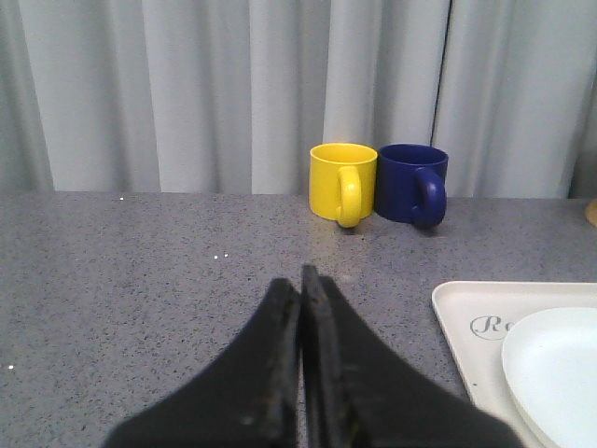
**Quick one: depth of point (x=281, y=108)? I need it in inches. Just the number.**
24.8

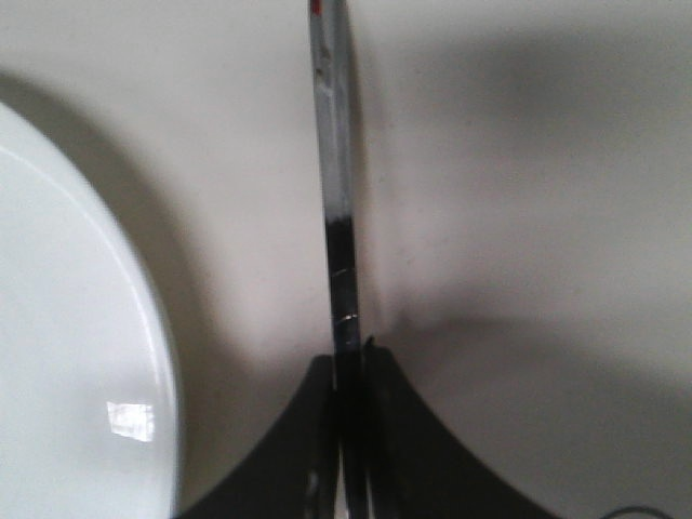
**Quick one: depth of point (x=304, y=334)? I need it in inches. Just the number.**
5.1

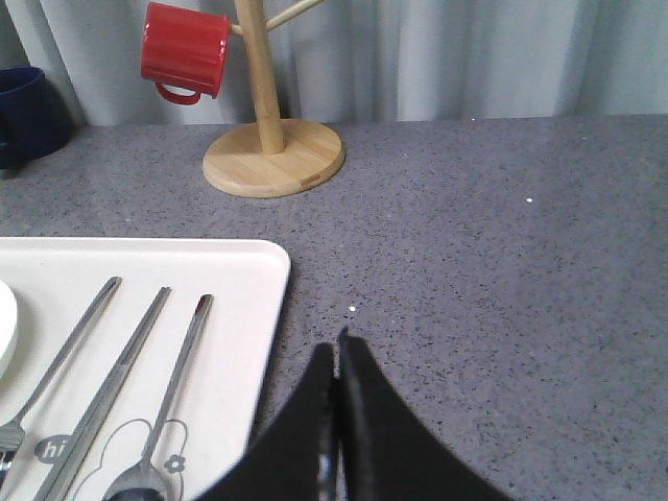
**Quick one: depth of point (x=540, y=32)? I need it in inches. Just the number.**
21.2

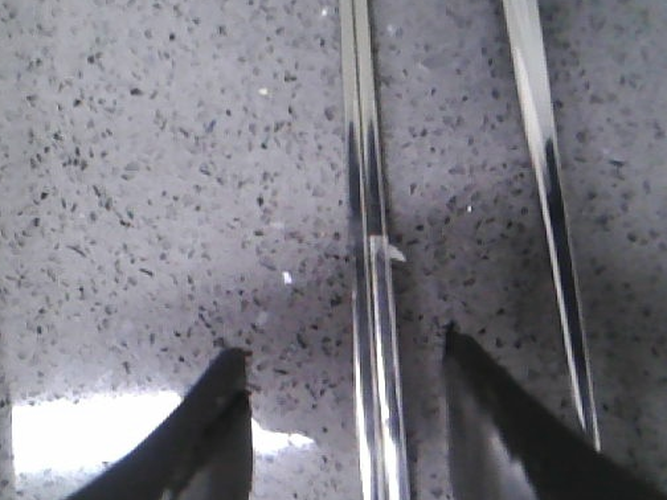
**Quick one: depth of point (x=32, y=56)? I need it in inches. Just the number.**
6.8

